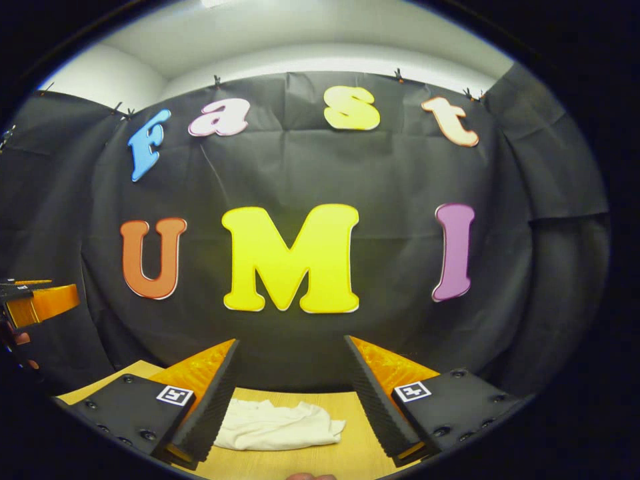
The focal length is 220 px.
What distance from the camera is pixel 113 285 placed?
48.9 cm

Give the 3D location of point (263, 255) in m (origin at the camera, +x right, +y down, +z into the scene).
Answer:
(-0.139, 0.044, 0.519)

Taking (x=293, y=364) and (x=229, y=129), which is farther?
(x=229, y=129)

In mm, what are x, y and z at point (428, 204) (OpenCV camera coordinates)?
(314, -115, 556)

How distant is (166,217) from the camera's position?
0.525 meters

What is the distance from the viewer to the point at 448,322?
524 mm

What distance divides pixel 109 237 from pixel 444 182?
117.0 centimetres

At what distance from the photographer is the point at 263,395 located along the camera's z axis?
18.76 inches

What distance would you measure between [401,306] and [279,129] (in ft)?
2.261

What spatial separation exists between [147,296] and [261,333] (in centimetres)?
39.7

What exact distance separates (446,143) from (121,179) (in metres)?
1.209

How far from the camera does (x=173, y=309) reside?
49.8 cm

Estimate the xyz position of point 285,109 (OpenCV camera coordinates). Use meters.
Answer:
(-0.101, -0.511, 0.604)

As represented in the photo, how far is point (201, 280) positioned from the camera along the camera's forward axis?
0.512 metres

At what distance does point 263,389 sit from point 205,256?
50.0 centimetres

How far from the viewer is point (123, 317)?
1.573 feet

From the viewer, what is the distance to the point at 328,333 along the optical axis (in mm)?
510

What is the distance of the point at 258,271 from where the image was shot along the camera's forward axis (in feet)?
1.695

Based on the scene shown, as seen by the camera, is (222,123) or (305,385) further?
(222,123)

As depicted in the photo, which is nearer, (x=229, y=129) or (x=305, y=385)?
(x=305, y=385)

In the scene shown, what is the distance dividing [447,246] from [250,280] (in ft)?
1.795
